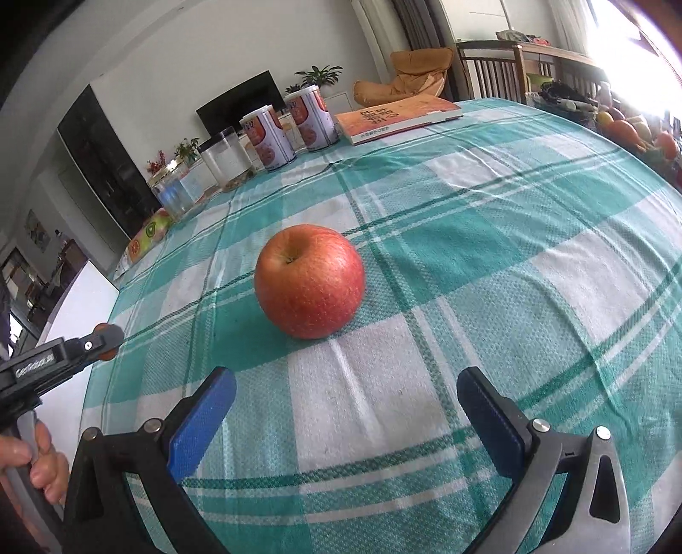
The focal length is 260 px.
**Question:** If the orange book at (368, 124) were picked up and set down right beside the red apple at (309, 279), would it have moved mostly toward the camera or away from the camera?
**Answer:** toward the camera

**Question:** Were both items moved onto the same ray from the camera without changing their distances, which would be the occluder, the orange book at (368, 124) or the red apple at (309, 279)?
**Answer:** the red apple

**Question:** If the photo were read like a map with north at the top, which of the red apple at (309, 279) or the orange book at (368, 124) would be further south?
**Answer:** the red apple

